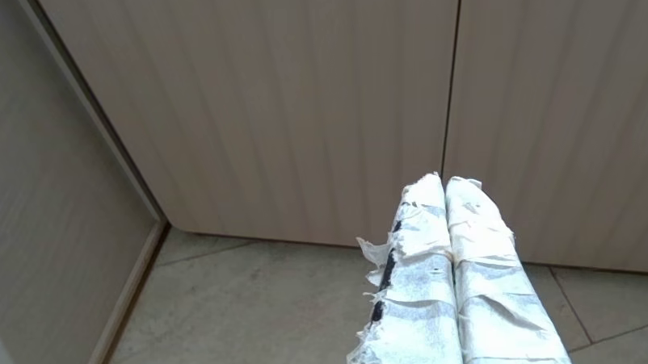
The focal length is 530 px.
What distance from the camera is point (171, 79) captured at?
0.626 m

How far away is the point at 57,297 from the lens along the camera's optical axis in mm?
703

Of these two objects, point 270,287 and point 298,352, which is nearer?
point 298,352

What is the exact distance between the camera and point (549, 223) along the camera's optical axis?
2.270 feet

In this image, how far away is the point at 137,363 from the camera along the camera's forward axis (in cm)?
78.9

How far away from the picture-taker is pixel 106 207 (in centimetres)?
78.8

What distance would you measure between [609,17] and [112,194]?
2.196ft

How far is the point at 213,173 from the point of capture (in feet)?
2.461

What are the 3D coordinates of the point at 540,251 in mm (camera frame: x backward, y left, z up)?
(-746, -322, -102)

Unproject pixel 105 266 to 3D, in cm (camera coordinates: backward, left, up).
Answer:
(-79.3, 30.6, -12.3)

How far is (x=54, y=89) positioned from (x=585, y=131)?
61.4 cm

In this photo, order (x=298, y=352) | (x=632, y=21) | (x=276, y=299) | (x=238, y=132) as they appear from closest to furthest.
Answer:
(x=632, y=21), (x=238, y=132), (x=298, y=352), (x=276, y=299)

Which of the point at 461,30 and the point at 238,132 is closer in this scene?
the point at 461,30

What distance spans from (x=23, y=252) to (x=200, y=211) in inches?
9.60

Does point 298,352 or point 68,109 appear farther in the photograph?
point 298,352

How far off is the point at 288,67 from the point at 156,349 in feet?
1.563

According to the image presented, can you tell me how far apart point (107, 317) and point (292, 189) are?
1.084ft

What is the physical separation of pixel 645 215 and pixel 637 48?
10.68 inches

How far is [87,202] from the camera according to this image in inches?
29.45

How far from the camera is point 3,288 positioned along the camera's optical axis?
62.4cm

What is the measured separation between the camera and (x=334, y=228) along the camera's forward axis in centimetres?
80.3

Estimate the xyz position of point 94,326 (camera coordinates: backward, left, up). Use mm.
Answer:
(-774, 316, -204)

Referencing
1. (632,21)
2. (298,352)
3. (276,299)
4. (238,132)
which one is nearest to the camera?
(632,21)
